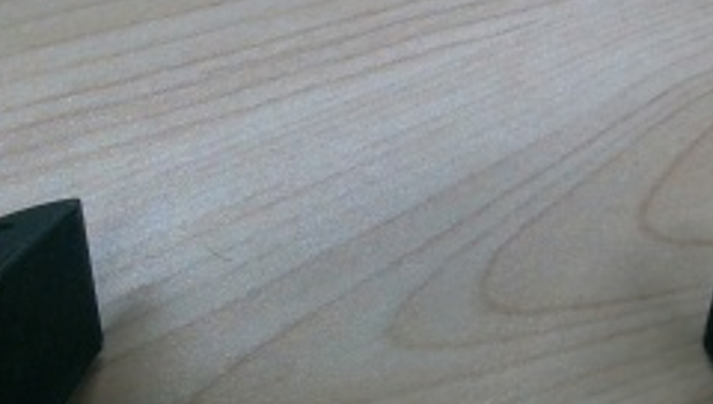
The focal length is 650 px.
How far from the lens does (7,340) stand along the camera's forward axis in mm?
70

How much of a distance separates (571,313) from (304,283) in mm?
45

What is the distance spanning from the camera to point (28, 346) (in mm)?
73

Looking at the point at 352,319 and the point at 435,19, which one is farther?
the point at 435,19

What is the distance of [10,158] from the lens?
0.119 meters

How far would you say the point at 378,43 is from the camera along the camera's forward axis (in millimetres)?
133

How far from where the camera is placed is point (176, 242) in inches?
4.43

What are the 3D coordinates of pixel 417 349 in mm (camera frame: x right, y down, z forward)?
(10, 24, 105)

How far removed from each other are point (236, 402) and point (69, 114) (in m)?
0.064

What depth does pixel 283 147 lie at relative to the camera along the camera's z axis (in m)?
0.121

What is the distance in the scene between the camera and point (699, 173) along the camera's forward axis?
0.397 ft

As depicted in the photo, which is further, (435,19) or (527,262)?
(435,19)

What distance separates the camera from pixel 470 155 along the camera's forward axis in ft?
0.398

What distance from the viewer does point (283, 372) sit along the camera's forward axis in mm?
103

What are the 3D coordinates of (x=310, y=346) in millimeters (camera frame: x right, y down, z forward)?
(-8, 24, 105)

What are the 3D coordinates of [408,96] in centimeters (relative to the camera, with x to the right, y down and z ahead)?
(1.0, -2.1, 12.7)

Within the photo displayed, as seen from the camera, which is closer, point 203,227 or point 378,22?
point 203,227

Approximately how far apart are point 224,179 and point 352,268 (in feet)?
0.095

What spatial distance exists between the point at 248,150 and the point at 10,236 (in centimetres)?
5.0

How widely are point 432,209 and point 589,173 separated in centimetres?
3.1
